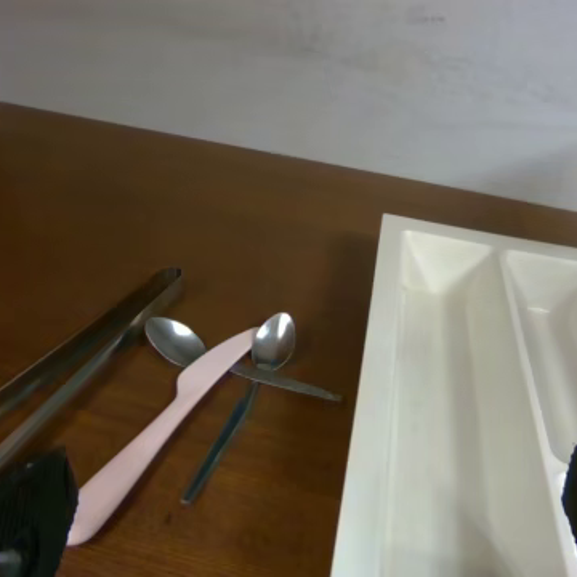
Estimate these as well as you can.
To tow the pink knife at [103, 491] closer to the centre of the photo, which side of it should the rope be tied to, left or right? -> right
Suppose the picture is drawn on a screen starting at its top row. Which shows up first, the spoon at [274, 337] or the pink knife at [103, 491]? -> the spoon
Is the x-value of the pink knife at [103, 491] larger than that of the spoon at [274, 337] in the image? -> no
